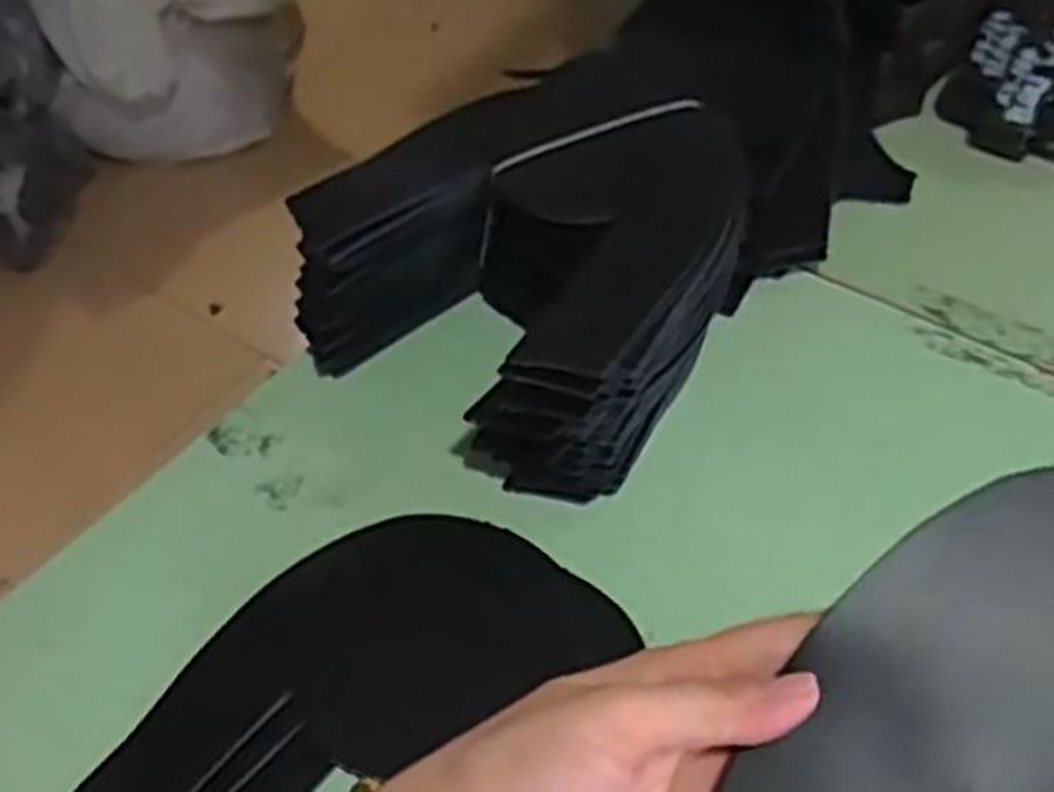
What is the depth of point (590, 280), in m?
0.593
